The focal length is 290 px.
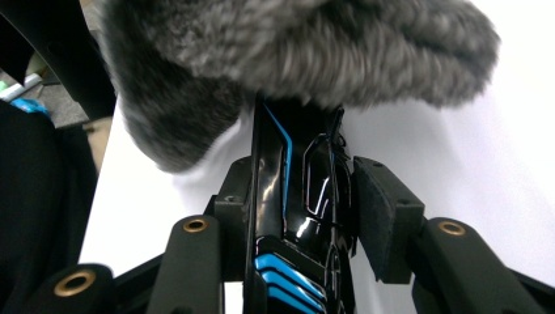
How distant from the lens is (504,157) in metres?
0.14

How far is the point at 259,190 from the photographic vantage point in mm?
76

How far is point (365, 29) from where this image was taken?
76mm

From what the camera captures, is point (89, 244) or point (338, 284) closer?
point (338, 284)

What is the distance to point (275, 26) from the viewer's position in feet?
0.23

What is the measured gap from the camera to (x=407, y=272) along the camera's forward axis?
7.4cm

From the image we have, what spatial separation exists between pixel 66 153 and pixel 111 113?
0.23 meters

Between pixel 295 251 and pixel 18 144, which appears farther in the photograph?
pixel 18 144

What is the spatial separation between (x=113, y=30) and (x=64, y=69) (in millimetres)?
392

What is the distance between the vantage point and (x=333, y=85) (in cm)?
7.9

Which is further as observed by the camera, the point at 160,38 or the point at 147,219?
the point at 147,219

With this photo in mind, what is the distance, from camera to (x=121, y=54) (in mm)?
90

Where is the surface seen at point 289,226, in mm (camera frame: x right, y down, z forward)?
(3, 18, 72)

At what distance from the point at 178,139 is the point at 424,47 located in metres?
0.10

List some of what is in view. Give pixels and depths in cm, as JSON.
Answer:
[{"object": "cloth", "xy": [295, 45], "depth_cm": 7.3}]

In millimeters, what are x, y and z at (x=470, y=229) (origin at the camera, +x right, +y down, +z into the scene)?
(45, 17, 66)

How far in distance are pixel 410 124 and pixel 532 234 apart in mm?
73

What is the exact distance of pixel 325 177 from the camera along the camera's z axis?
7.8 centimetres
